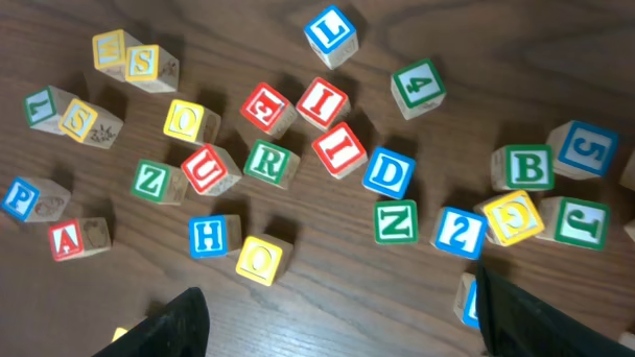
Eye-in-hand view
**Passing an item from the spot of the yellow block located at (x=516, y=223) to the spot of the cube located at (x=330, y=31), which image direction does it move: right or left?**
left

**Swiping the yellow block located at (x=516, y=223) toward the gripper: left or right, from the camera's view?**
left

